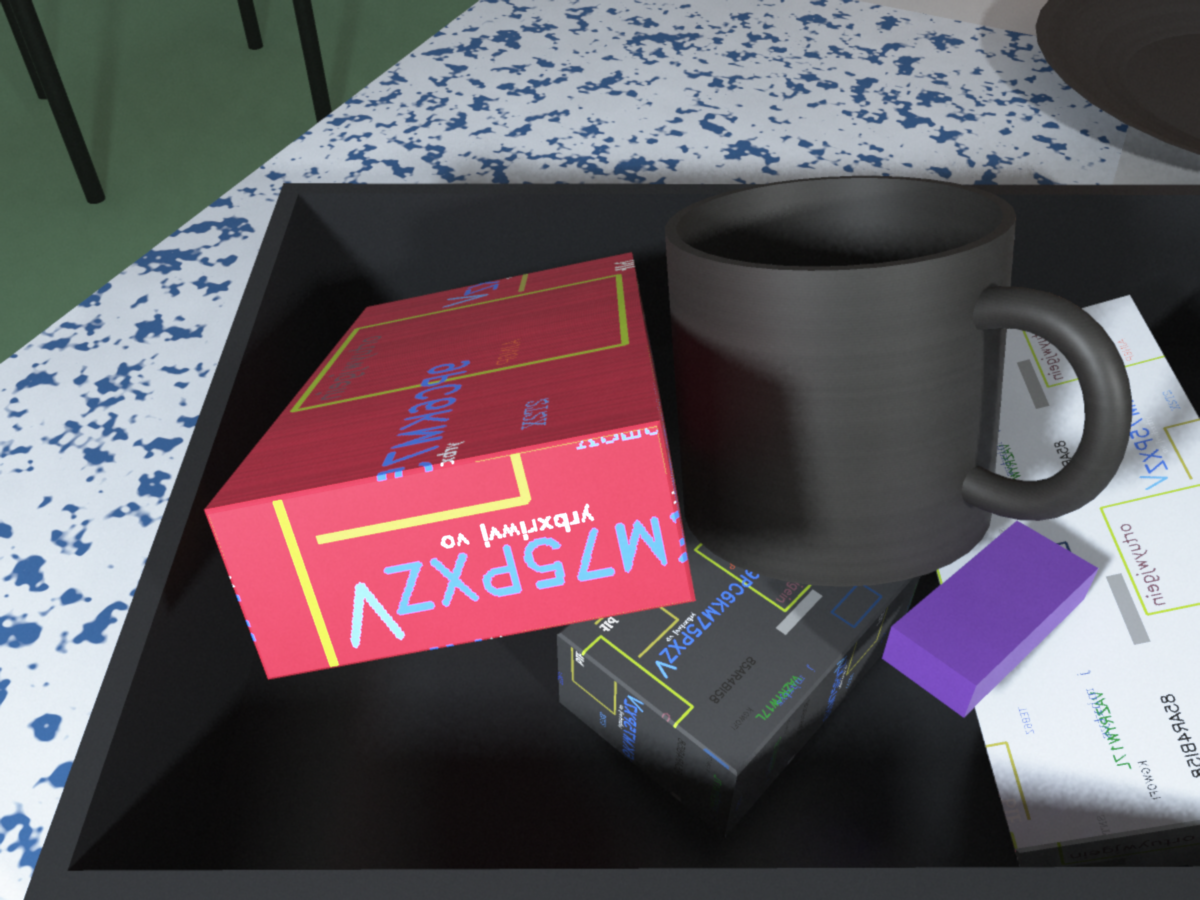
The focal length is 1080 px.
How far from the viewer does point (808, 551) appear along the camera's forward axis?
0.277 meters

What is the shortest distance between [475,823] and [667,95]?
0.425 m

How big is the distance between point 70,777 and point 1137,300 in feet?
1.315

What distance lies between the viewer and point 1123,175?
54.0cm

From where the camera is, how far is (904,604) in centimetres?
32.4

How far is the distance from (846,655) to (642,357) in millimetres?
111

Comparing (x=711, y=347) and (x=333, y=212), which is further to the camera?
(x=333, y=212)

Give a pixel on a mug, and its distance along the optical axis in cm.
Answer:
[864,377], 25.3 cm

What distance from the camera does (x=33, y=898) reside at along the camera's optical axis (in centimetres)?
21.3

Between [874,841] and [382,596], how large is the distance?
0.535ft

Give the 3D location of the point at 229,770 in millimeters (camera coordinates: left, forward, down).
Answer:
(106, 310, 92)

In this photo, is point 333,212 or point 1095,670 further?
point 333,212

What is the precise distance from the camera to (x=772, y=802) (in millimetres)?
304

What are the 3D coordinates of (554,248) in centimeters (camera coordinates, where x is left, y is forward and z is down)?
(1.7, 40.6, -7.6)

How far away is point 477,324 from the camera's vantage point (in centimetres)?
30.6

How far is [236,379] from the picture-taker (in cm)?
32.0

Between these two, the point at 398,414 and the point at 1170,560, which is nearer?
the point at 398,414

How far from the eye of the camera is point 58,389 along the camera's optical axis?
16.75 inches
